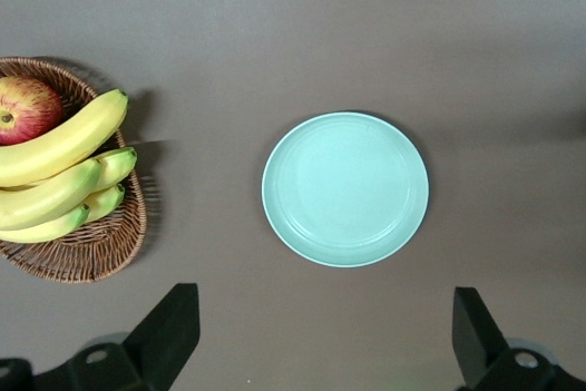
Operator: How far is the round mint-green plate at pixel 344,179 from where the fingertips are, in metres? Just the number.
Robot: 0.370
